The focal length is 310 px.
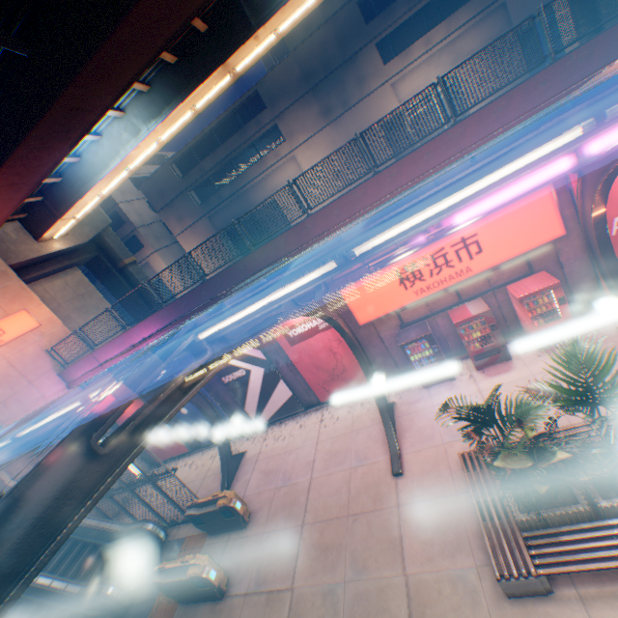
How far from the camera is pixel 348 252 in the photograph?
328 cm

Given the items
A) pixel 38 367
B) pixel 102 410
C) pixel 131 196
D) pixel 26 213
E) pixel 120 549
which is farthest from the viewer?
pixel 131 196

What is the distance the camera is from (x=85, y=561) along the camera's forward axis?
11922 mm

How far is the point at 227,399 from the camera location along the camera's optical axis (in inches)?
567

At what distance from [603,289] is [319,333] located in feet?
30.0

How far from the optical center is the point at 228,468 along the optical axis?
12.7 metres

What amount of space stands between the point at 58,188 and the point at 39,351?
851 cm

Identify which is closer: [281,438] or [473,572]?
[473,572]

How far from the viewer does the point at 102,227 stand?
73.3 feet

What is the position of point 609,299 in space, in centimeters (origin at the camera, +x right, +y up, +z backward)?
(945, 29, -970)

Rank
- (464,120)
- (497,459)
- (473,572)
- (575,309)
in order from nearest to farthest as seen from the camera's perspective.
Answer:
(497,459)
(473,572)
(464,120)
(575,309)

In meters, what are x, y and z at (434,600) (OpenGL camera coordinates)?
(2.47, -5.75, -6.11)

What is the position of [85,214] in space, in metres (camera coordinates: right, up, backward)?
(-13.46, 5.67, -18.61)

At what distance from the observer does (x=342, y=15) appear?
23625mm

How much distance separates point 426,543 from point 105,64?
1523 cm

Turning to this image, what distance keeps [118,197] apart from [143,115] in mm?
23482

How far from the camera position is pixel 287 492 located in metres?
10.5

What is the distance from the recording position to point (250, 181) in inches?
1182

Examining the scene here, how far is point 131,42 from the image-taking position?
886 cm

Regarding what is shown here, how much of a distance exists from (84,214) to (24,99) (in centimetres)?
1037

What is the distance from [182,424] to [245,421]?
11.7ft

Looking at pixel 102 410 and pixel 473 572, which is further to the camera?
pixel 473 572

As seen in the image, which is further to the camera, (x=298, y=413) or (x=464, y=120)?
(x=298, y=413)
